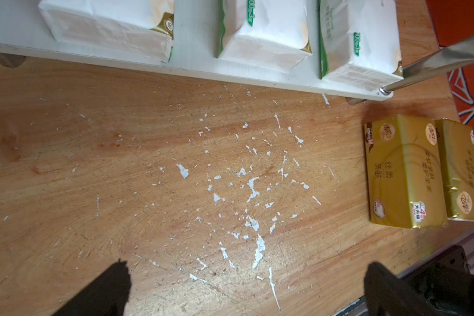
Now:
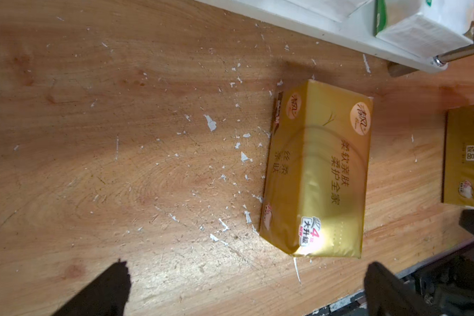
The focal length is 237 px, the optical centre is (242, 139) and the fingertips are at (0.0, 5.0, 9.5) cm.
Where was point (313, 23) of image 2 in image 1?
[263, 77]
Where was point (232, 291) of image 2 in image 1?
out of view
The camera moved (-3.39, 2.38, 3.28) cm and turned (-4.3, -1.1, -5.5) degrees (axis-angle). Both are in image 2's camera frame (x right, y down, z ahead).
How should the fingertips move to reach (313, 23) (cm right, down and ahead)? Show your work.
Same point in image 1: (263, 77)
Lens distortion: small
Corrected for the turn = (263, 77) rotated by (4.3, 1.1, 5.5) degrees = (275, 60)
Parallax in x = 275 - 313 = -38 px
Pixels from centre = 275 - 242 = 33 px
Depth = (focal length × move right - pixels from centre × move ahead) / parallax = (237 × (-3.39) - 33 × 3.28) / (-38) = (-803.43 - 108.24) / (-38) = -911.67 / (-38) = 24.0 cm
Right of the camera ≈ 7.2 cm
Down from the camera ≈ -11.0 cm
Offset = (right, down, depth) - fingertips = (7.2, -11.0, 24.0) - (0.0, 5.0, 9.5) = (7.2, -16.0, 14.5) cm
Between the fingers? no
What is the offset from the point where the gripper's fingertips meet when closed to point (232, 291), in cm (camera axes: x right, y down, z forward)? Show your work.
Same point in image 1: out of view, so can't triangulate
Estimated depth ≈ 25.6 cm
Right of the camera ≈ -1.1 cm
Down from the camera ≈ 15.5 cm
Offset = (right, down, depth) - fingertips = (-1.1, 15.5, 25.6) - (0.0, 5.0, 9.5) = (-1.1, 10.5, 16.1) cm
Between the fingers? no
